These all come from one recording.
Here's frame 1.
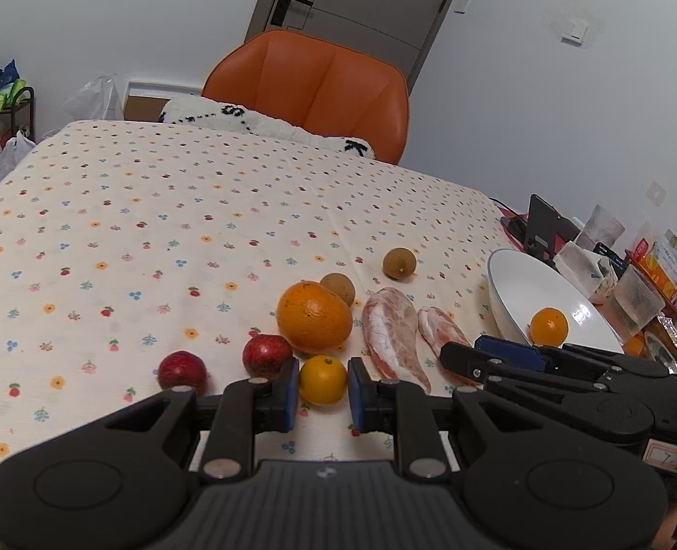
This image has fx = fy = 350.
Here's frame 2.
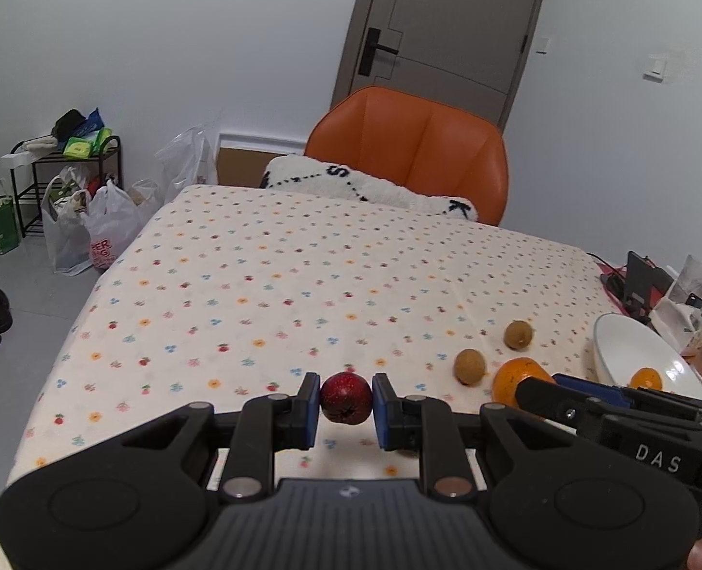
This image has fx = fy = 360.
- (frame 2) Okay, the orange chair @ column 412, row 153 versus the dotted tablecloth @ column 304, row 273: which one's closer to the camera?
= dotted tablecloth
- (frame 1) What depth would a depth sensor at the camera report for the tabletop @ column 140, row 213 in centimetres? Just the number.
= 24.3
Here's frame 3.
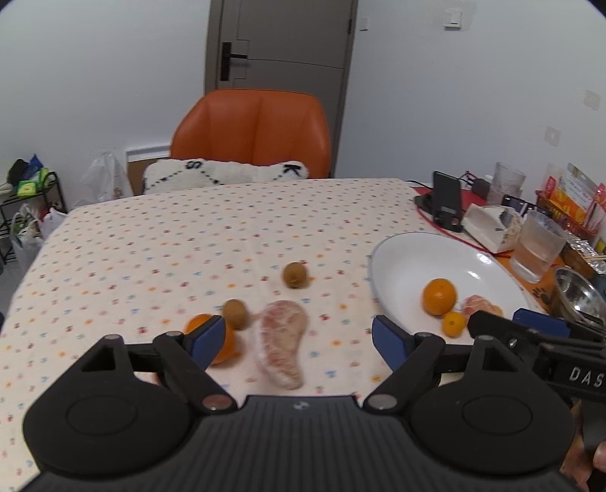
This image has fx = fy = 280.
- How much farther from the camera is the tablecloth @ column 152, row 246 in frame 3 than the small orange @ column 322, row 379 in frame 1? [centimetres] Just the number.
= 18.8
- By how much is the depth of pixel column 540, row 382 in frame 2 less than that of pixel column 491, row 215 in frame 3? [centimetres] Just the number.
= 22.5
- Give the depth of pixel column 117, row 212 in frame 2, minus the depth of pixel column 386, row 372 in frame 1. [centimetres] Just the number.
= 96.2
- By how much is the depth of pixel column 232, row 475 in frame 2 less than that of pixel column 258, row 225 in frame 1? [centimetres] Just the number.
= 22.3
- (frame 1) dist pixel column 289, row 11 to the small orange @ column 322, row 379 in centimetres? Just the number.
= 165.2
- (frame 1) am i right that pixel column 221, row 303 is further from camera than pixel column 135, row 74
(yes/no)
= No.
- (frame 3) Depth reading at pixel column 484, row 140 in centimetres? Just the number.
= 80.9
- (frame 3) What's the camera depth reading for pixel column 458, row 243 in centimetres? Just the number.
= 34.1
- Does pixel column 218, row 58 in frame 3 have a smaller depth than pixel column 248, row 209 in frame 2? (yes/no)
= No.
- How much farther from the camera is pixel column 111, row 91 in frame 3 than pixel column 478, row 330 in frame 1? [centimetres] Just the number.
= 84.8
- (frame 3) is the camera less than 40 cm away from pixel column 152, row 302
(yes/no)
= Yes.
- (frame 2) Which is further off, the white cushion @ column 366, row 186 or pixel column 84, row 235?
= pixel column 84, row 235
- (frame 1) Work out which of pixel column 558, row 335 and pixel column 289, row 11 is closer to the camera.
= pixel column 558, row 335
